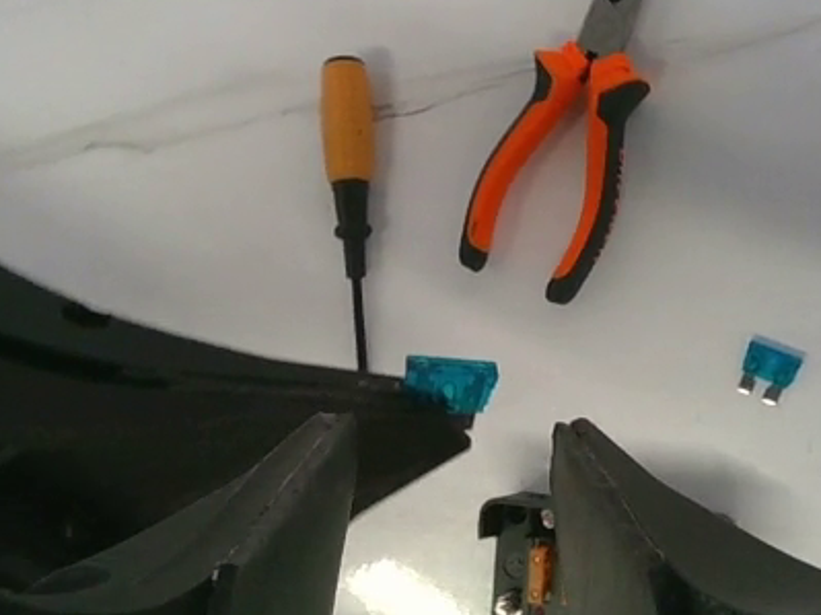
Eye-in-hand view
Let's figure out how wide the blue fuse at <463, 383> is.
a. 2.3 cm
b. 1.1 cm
b
